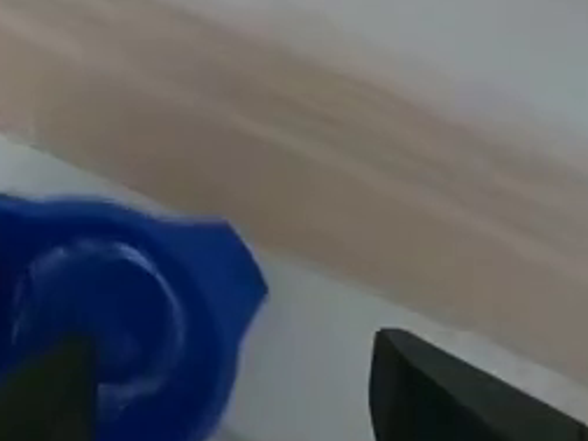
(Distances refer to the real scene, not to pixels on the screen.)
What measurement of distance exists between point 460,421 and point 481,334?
74 millimetres

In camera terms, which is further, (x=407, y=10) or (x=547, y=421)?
(x=407, y=10)

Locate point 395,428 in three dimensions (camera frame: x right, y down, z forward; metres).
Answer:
(0.012, 0.026, 0.098)

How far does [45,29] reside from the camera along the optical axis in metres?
0.135

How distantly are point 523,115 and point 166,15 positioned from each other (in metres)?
0.067

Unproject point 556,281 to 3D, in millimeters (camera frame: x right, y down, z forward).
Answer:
(48, 12, 152)

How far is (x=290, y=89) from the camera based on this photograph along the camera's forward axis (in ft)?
0.463

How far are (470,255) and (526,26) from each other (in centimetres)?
4.2

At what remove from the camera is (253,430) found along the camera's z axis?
155 millimetres

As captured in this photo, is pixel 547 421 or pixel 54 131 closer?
pixel 547 421

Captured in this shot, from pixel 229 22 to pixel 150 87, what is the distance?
0.019m

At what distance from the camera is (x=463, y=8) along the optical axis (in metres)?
0.141

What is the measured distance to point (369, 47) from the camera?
5.54 inches

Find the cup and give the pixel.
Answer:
[134,311]

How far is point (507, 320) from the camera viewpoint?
0.153 meters

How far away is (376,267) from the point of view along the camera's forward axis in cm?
15.0

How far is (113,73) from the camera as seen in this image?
5.43 inches
